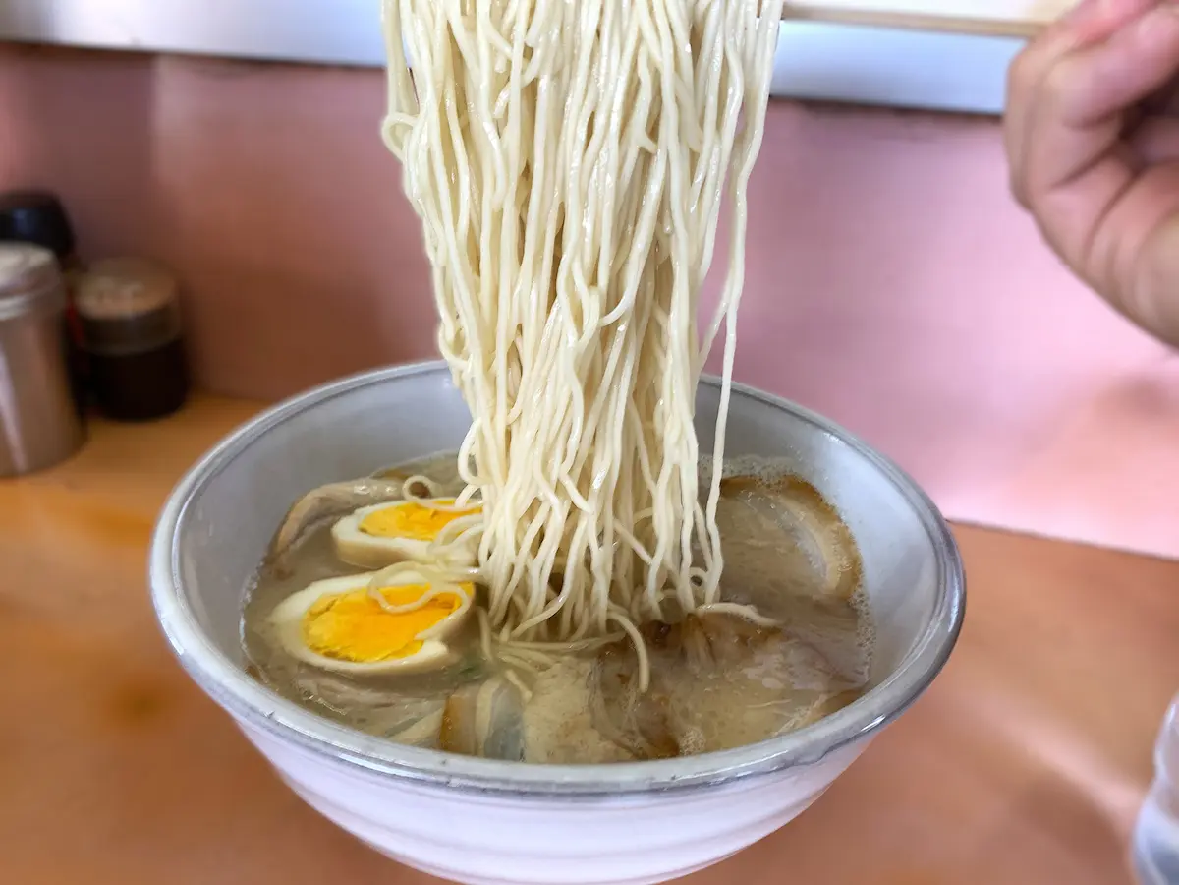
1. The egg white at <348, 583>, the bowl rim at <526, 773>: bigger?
the bowl rim
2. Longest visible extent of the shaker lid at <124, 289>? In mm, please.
43mm
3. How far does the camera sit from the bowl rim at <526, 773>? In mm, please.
308mm
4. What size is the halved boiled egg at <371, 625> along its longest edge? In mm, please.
58mm
